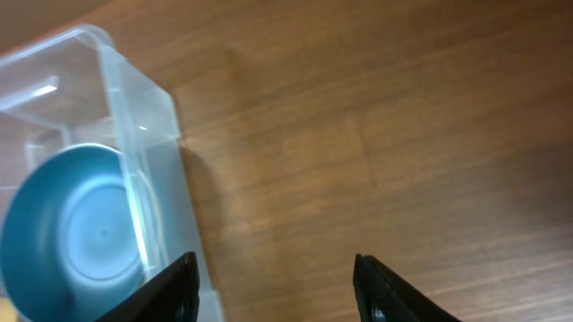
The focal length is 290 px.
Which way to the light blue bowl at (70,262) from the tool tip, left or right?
Left
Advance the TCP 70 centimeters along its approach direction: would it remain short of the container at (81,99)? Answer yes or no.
No
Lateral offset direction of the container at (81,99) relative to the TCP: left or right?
Left
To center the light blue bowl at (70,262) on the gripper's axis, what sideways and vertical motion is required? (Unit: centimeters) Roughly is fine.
Left: 28 centimeters, down: 20 centimeters
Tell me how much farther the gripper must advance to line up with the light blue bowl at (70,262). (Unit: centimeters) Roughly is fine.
About 21 centimeters
